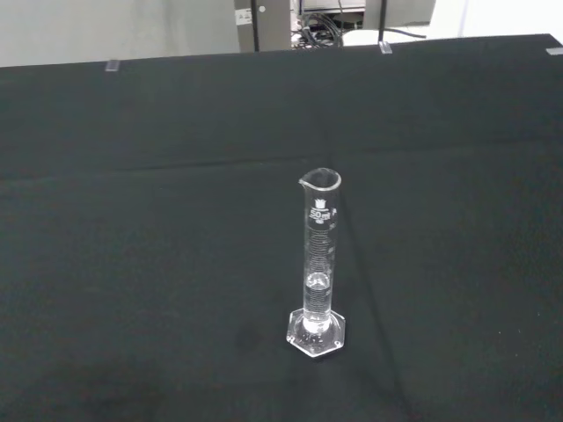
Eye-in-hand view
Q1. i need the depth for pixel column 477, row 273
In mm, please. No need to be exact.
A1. Approximately 595mm.

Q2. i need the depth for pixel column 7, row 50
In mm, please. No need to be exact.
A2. Approximately 1813mm.

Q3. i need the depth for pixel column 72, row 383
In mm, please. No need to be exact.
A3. Approximately 504mm.

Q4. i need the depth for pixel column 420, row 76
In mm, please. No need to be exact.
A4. Approximately 928mm.

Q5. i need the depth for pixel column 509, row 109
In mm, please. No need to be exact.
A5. Approximately 843mm.

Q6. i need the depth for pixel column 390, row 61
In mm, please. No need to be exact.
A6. Approximately 968mm.

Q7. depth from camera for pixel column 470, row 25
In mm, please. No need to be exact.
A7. Roughly 1591mm from the viewpoint.

